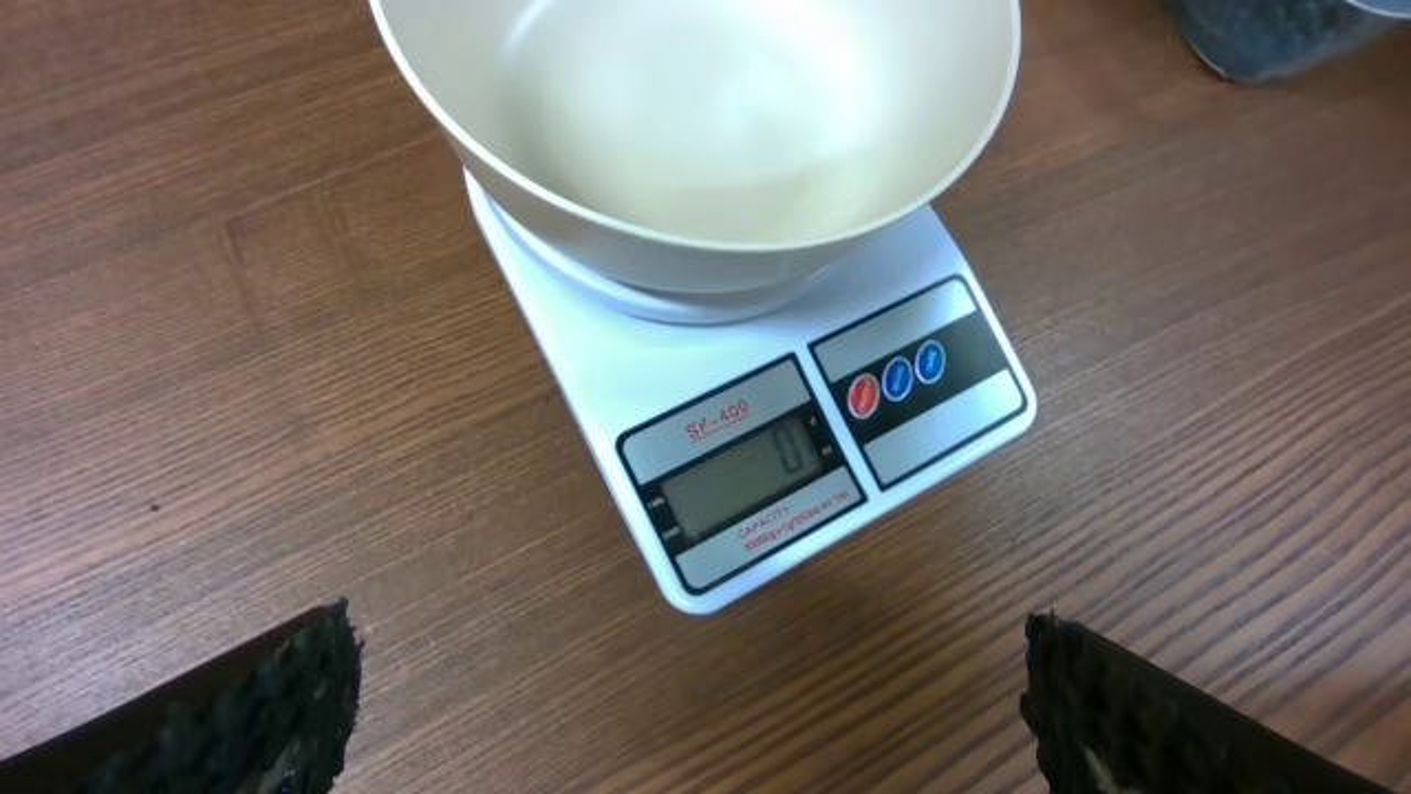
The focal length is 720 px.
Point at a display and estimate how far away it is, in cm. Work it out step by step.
Location: (772, 462)
Edge pixels: (675, 513), (812, 443)
Size in the image = sqrt((812 - 675)^2 + (513 - 443)^2) = 154 px
True size: about 5.1 cm
Distance from the camera = focal length * true size / size in the image = 720 * 5.1 / 154 = 23.8 cm
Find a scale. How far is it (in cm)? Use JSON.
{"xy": [781, 406], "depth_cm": 23.6}
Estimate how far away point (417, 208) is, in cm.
25.7
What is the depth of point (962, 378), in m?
0.253
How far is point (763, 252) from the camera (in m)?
0.158
